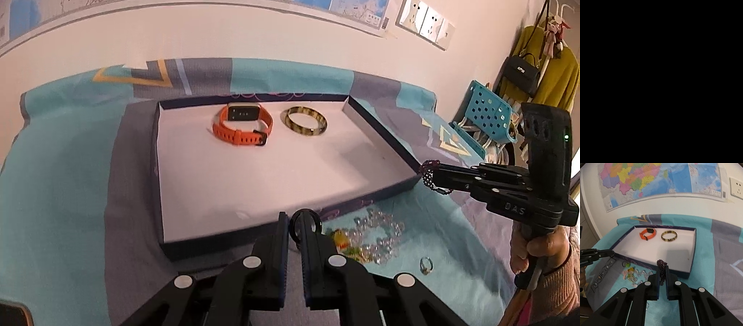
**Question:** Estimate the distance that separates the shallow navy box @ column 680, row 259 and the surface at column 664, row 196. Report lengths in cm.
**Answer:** 30.6 cm

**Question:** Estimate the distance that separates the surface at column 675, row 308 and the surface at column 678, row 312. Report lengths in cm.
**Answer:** 1.3 cm

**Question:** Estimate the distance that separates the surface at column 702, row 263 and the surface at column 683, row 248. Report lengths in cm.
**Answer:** 8.0 cm

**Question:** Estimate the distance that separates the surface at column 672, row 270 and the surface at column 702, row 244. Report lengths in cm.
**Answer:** 15.0 cm

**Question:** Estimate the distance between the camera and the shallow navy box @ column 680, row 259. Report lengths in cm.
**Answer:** 20.9 cm

